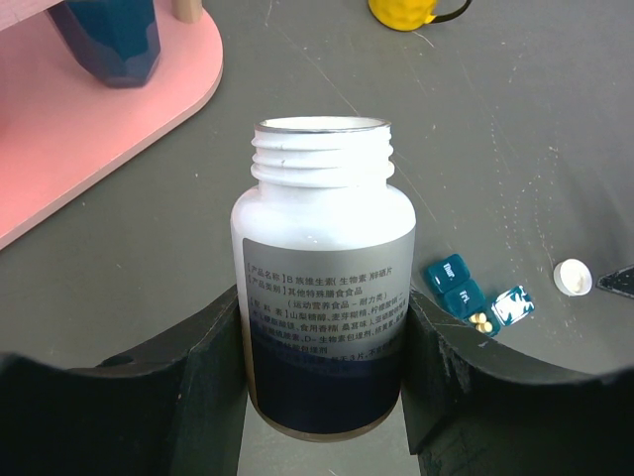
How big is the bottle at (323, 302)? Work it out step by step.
Actual size ≈ 9.4 cm
Opposite edges: (323, 117), (323, 440)
Apparent size = 440 − 117 = 323 px
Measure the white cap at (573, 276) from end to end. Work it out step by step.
Actual size ≈ 4.1 cm
Opposite edges: (573, 259), (573, 296)
Apparent size = 296 − 259 = 37 px
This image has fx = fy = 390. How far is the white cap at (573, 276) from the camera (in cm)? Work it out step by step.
Distance = focal length × actual size / apparent size = 390 × 4.1 / 37 = 43.2 cm
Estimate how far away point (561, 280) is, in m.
0.421
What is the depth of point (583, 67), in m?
0.541
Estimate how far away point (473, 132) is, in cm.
46.8
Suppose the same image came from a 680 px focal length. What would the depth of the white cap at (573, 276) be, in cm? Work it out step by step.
Distance = focal length × actual size / apparent size = 680 × 4.1 / 37 = 75.4 cm
